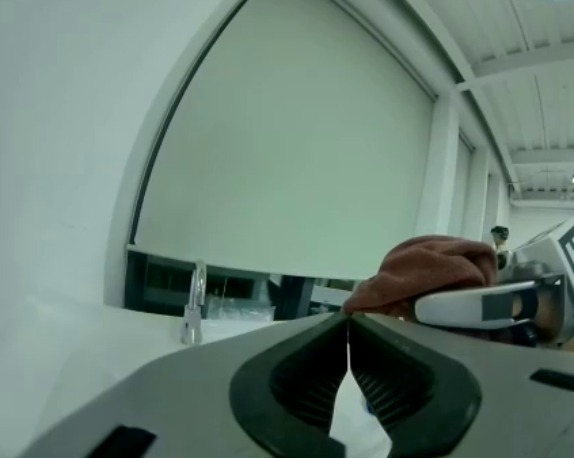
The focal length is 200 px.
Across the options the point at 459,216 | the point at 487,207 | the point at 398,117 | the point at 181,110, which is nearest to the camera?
the point at 181,110

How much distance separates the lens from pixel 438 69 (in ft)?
2.766

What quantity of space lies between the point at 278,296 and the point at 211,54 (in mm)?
1146

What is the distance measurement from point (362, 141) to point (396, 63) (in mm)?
674

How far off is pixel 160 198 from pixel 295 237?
0.505m

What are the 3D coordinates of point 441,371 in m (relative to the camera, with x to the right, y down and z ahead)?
(0.046, 0.048, 0.046)

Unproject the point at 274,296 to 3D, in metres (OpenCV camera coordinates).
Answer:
(-0.076, 0.376, 1.149)

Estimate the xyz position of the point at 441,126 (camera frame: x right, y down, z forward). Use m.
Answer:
(1.012, -0.706, 1.023)

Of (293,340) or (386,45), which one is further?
(386,45)

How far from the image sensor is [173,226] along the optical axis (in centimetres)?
68.5

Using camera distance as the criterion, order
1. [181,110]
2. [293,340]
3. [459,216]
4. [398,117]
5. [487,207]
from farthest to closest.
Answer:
[487,207] > [459,216] > [398,117] > [181,110] > [293,340]

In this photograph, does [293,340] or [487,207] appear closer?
[293,340]

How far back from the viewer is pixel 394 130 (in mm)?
972

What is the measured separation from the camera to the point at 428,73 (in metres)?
0.912

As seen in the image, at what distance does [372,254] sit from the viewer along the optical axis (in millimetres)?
1007

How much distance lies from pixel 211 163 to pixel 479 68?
1.760 metres

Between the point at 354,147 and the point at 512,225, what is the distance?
9.832 ft

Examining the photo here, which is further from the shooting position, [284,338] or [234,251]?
[234,251]

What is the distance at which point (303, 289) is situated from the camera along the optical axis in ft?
3.163

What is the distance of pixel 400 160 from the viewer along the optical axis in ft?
3.320

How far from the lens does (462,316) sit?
111 millimetres

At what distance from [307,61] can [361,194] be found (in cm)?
67.6

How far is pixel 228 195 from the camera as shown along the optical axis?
2.414ft
